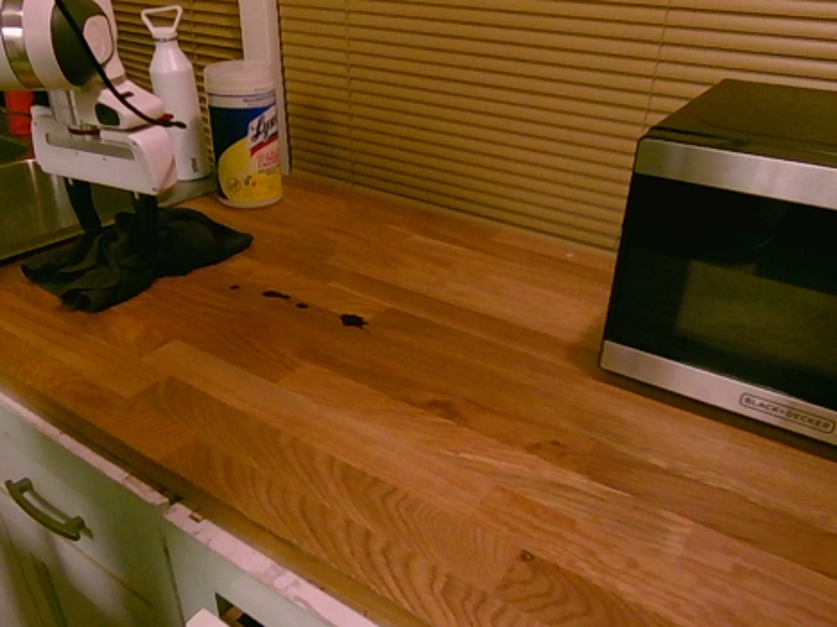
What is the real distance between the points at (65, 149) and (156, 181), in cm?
14.0
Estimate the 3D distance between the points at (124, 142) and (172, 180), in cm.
6.5
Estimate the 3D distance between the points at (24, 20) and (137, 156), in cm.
17.8
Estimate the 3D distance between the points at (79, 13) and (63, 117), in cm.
14.6
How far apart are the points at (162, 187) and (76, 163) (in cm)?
12.7
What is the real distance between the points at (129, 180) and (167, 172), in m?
0.046
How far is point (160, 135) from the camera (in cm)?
80.6
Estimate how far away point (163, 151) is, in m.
0.810
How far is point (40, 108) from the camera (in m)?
0.858
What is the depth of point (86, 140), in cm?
83.0
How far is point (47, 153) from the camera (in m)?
0.869
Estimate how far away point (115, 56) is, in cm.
79.3
